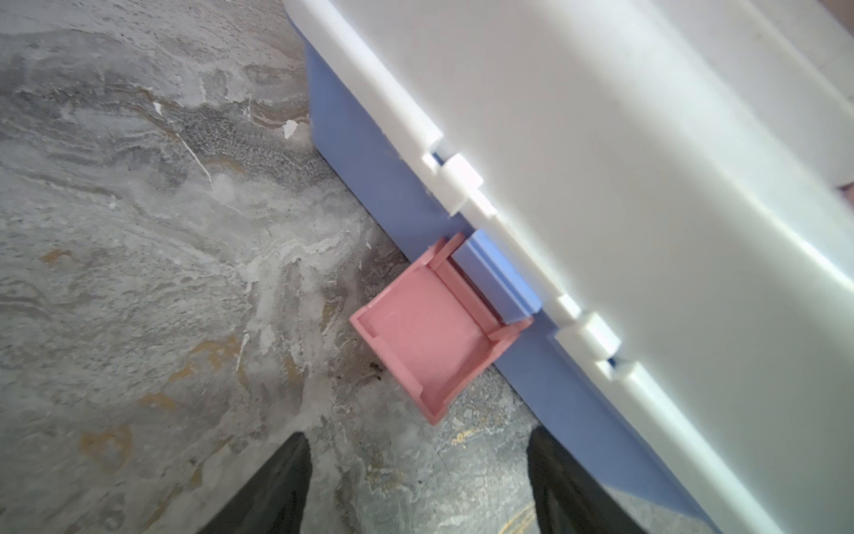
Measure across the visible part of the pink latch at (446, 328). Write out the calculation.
Actual size ≈ 4.7 cm
Opposite edges: (401, 274), (482, 371)
Size in pixels = √((482 − 401)² + (371 − 274)²) = 126 px
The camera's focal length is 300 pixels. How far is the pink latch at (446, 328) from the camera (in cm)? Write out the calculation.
Depth = focal length × actual size ÷ size in pixels = 300 × 4.7 ÷ 126 = 11.2 cm
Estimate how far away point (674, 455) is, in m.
0.091
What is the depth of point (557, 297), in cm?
9.4
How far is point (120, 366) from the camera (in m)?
0.118
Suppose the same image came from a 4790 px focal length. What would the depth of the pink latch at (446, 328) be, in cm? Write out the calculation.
Depth = focal length × actual size ÷ size in pixels = 4790 × 4.7 ÷ 126 = 178.7 cm
